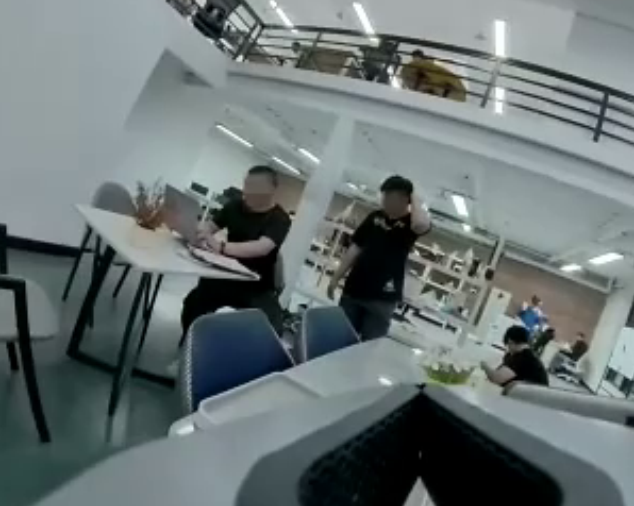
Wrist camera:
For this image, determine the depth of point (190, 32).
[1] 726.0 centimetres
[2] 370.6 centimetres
[2] 370.6 centimetres
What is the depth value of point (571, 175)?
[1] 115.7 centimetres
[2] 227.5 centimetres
[2] 227.5 centimetres
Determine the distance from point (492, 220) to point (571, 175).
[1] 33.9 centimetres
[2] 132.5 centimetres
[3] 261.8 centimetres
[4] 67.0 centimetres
[3] 261.8 centimetres
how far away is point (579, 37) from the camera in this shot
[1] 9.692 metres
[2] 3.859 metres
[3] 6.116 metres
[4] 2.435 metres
[4] 2.435 metres
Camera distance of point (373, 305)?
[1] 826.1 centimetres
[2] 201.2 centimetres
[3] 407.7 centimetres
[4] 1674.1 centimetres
[2] 201.2 centimetres
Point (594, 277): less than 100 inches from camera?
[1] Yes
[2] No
[2] No
